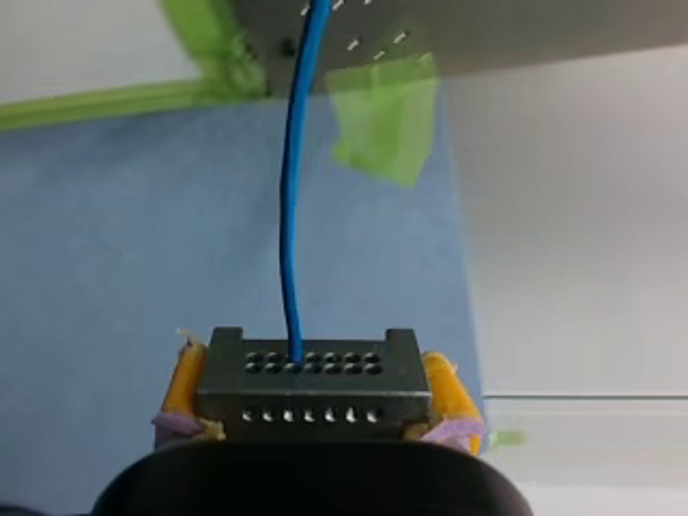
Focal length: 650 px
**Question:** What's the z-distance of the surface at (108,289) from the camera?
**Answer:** 67.1 centimetres.

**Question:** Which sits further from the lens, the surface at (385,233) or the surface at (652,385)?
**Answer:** The surface at (652,385).

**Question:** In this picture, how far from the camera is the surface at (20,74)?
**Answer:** 47.3 centimetres.

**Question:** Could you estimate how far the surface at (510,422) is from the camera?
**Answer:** 80.9 centimetres.

